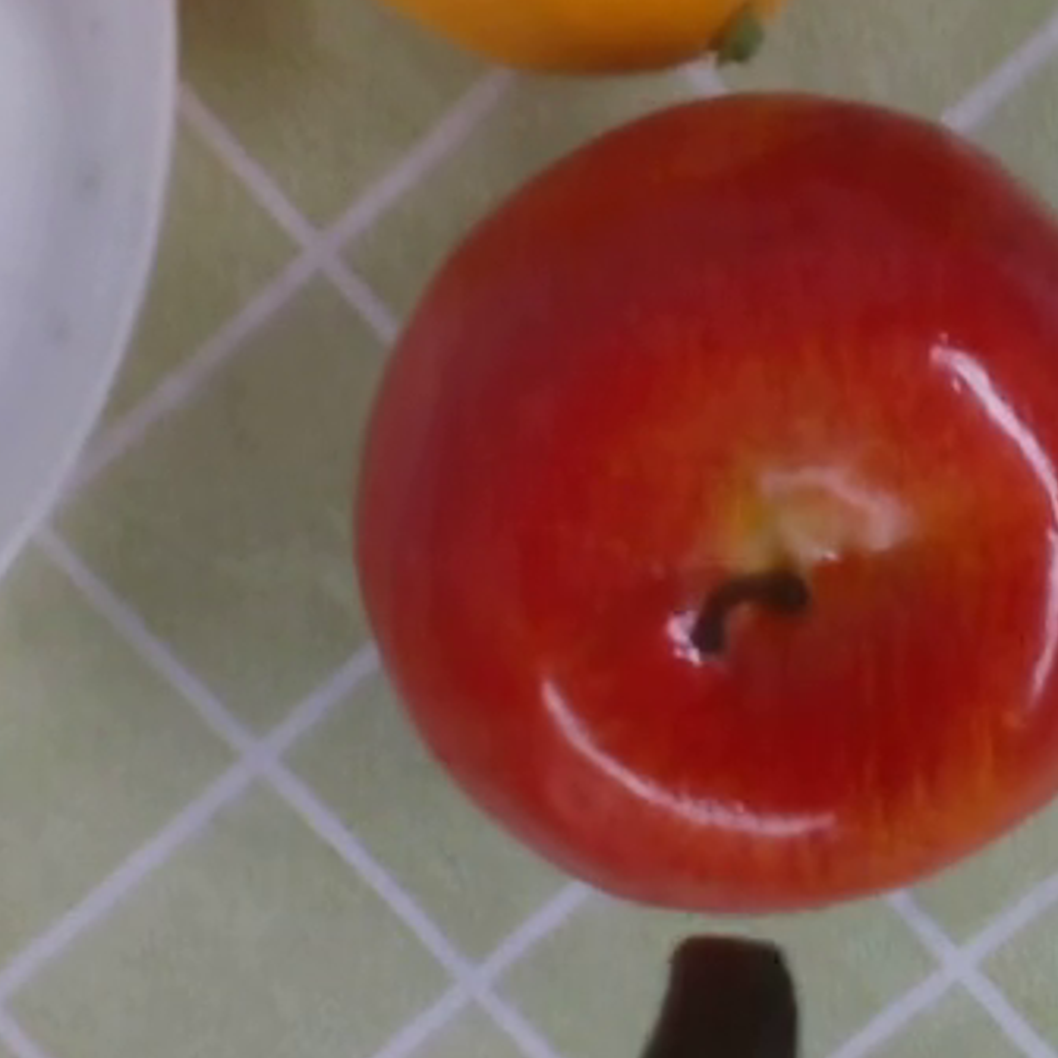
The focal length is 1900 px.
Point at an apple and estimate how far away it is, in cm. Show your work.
Position in the image: (769, 489)
Opposite edges: (476, 799), (1057, 218)
Size in the image = √((1057 − 476)² + (799 − 218)²) = 822 px
Physical size ≈ 8.1 cm
Depth = focal length × physical size ÷ size in the image = 1900 × 8.1 ÷ 822 = 18.7 cm
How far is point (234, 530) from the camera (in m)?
0.239
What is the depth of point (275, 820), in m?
0.246
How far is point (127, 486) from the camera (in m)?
0.238
